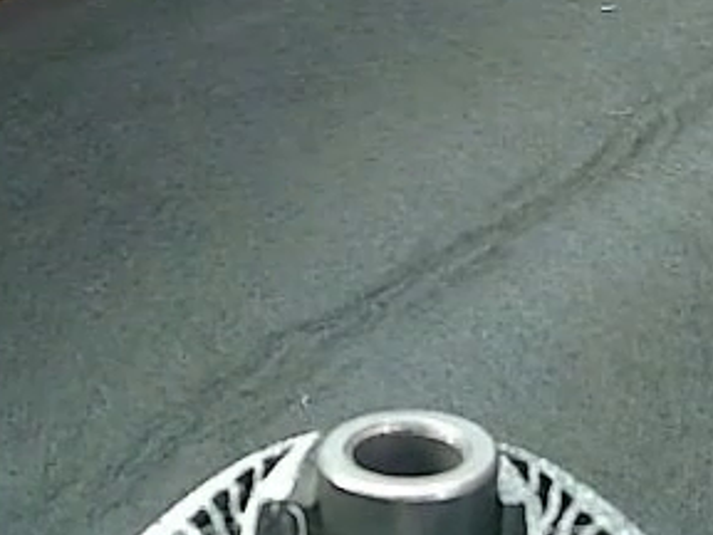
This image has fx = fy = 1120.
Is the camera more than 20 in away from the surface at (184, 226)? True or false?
false
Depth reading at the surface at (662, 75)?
13.3 in
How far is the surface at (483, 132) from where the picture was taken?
12.8 in
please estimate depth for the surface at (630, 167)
12.2 in
